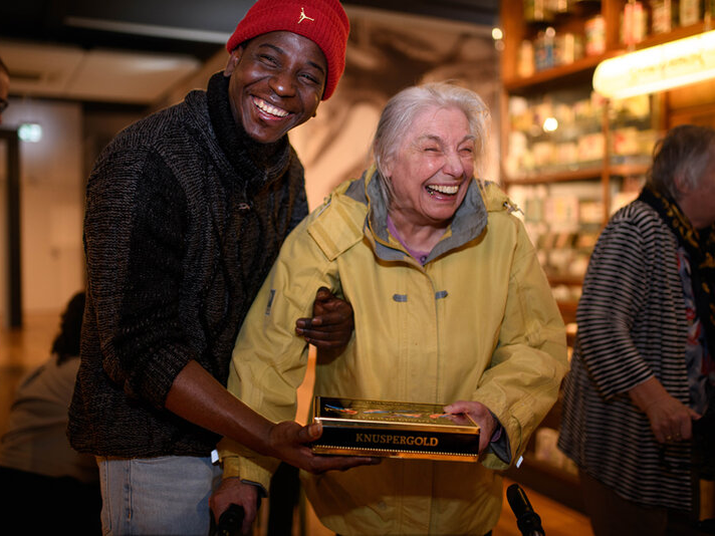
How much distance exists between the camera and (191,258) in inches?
53.2

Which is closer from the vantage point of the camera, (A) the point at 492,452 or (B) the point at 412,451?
(B) the point at 412,451

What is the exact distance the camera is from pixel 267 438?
49.0 inches

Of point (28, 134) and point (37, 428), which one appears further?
point (28, 134)

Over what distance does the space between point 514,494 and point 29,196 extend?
12039mm

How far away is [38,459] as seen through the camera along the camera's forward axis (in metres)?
2.26

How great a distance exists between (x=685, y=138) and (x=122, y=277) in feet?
6.62

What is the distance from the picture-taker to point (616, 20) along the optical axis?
149 inches

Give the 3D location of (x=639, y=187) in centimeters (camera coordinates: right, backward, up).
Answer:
(180, -394, 52)

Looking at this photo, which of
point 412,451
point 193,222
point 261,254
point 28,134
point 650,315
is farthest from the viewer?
point 28,134

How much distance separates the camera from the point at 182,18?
749 cm

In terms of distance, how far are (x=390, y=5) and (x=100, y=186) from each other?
20.7ft

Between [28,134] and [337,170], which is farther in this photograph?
[28,134]

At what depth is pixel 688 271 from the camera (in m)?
2.15

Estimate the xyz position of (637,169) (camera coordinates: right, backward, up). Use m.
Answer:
(1.78, -3.92, 0.63)

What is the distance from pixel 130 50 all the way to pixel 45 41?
1.03 metres

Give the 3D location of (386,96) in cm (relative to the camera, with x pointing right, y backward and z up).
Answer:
(33, -714, 197)

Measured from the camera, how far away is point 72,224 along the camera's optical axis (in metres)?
11.8

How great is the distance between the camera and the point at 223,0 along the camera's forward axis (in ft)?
22.4

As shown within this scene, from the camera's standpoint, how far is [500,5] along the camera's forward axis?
4.56m

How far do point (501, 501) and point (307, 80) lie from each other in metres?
1.18

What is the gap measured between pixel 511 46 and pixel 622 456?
3247 millimetres

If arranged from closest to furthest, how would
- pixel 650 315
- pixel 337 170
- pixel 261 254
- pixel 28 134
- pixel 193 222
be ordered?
pixel 193 222 < pixel 261 254 < pixel 650 315 < pixel 337 170 < pixel 28 134
